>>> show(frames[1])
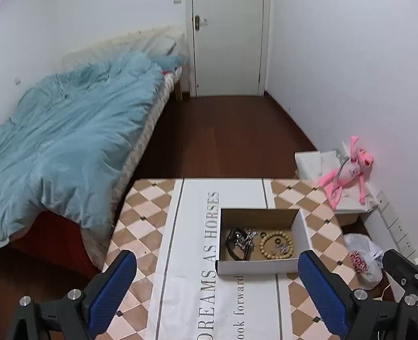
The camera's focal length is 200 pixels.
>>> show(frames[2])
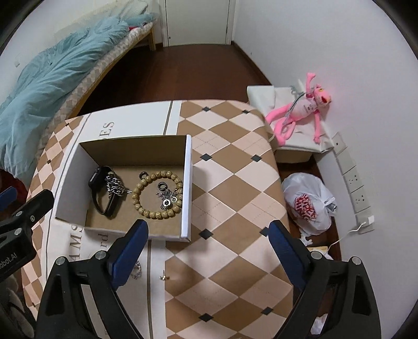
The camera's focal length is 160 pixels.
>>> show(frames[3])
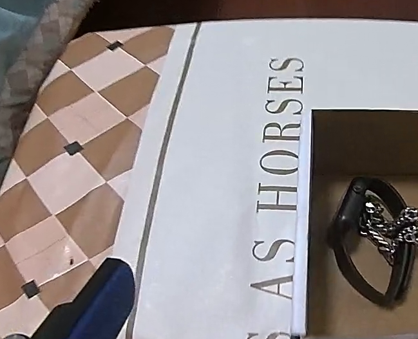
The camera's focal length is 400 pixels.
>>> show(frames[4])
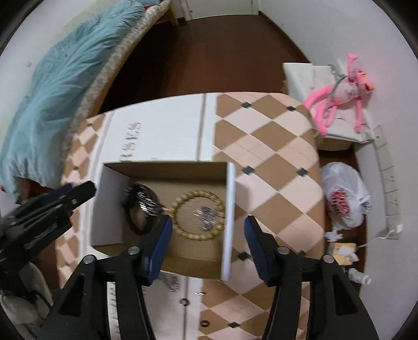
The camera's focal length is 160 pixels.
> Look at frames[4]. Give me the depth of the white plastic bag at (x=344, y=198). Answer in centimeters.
41.0 centimetres.
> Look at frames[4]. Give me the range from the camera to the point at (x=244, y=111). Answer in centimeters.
25.4 centimetres.
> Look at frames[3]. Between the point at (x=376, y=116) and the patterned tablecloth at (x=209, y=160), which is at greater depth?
The patterned tablecloth at (x=209, y=160) is the more distant one.
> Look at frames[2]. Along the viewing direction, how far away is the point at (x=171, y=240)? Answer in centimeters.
19.8 centimetres, roughly.
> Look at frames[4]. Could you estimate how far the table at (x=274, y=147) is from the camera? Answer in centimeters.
22.9 centimetres, roughly.
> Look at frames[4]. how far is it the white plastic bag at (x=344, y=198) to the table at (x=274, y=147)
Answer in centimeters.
Approximately 43.5 centimetres.
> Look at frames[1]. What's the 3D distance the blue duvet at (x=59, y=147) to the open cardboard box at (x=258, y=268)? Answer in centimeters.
roughly 58.2 centimetres
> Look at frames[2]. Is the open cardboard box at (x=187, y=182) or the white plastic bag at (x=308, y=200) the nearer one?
That would be the open cardboard box.
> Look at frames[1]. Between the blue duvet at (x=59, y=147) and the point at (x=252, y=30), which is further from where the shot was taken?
The point at (x=252, y=30) is further.
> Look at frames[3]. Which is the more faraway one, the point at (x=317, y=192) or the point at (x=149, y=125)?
The more distant is the point at (x=149, y=125).
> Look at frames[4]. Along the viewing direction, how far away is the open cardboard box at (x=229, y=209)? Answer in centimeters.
Estimated at 14.7 centimetres.
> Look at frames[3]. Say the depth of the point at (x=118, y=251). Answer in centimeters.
26.5 centimetres from the camera.
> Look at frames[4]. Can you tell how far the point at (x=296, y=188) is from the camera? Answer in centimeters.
It's about 20.7 centimetres away.
